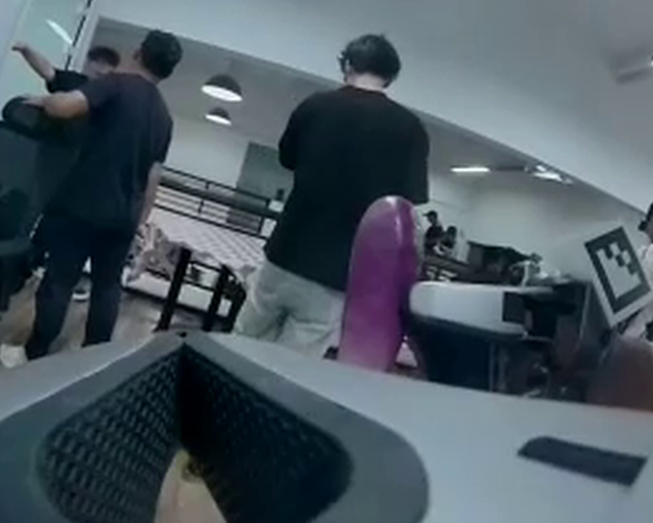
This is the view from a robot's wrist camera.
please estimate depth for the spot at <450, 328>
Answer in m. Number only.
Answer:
0.255
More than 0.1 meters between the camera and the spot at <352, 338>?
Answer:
Yep.
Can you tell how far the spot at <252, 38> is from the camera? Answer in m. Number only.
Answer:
2.528
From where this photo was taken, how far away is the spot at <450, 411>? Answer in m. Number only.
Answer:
0.104
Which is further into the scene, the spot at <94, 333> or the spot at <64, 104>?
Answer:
spot at <94, 333>
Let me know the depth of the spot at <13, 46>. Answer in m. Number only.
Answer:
1.279
